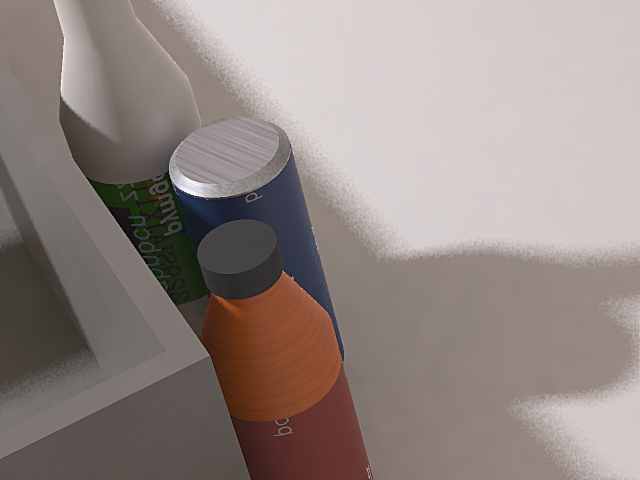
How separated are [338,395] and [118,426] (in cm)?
11.5

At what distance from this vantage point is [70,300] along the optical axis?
33.57 inches

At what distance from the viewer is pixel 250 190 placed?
2.415 ft

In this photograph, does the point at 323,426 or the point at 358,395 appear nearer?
the point at 323,426

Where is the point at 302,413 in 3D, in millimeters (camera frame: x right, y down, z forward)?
(-7, 66, 681)

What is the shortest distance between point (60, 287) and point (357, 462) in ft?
0.714

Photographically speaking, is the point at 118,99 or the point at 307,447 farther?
the point at 118,99

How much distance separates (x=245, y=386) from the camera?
26.38 inches

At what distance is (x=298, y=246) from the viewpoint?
76.9 cm

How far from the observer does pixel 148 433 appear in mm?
615

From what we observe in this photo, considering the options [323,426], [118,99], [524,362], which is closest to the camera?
[323,426]

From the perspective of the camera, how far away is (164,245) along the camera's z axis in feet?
2.639

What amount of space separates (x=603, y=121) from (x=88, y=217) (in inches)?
13.85

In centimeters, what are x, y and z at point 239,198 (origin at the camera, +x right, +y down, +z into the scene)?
(-3.3, -1.7, 73.7)

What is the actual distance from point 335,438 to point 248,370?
5.4 cm

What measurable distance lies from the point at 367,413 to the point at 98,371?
139mm

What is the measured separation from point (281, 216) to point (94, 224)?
105mm

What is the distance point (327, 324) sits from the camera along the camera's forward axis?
684mm

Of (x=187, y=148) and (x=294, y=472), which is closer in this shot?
(x=294, y=472)

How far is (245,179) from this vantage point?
0.736 m

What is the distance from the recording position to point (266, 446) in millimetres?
690

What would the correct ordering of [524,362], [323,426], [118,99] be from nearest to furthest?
[323,426]
[118,99]
[524,362]

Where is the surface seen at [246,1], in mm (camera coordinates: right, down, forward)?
(-45, -145, 1085)
